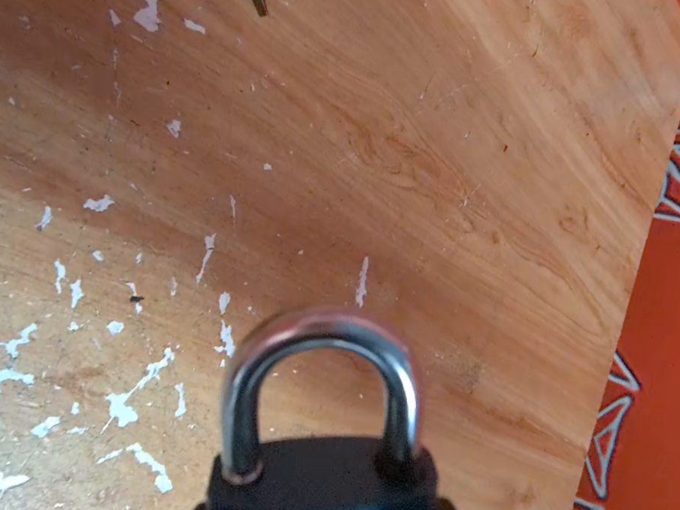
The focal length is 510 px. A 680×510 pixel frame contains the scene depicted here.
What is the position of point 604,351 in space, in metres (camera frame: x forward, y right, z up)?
(0.535, 0.269, -0.092)

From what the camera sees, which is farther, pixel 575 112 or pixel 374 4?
pixel 575 112

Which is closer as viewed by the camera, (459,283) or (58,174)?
(58,174)

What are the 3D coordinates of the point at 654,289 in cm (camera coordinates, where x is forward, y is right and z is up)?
(63.0, 37.6, -3.8)

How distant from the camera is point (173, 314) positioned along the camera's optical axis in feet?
0.76

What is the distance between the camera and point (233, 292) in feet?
0.82

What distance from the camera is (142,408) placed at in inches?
8.95

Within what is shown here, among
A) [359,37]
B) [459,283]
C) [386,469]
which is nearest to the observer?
[386,469]

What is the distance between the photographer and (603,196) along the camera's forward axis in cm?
49.6

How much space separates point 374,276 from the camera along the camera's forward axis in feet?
1.02

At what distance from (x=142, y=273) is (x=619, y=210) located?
0.48m

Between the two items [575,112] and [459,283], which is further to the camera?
[575,112]

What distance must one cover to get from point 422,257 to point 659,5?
40.8 centimetres

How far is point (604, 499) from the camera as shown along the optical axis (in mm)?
589

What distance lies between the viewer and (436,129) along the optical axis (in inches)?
13.10

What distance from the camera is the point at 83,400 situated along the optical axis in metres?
0.21

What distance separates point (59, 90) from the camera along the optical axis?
0.19 meters

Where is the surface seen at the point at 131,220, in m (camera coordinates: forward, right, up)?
(0.214, -0.090, 0.014)

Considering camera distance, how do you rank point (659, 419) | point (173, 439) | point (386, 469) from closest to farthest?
point (386, 469) → point (173, 439) → point (659, 419)

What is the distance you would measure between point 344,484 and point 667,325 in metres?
0.65

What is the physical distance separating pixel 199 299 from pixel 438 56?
0.686ft

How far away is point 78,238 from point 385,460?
0.17m

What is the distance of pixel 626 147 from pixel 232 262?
1.456 ft
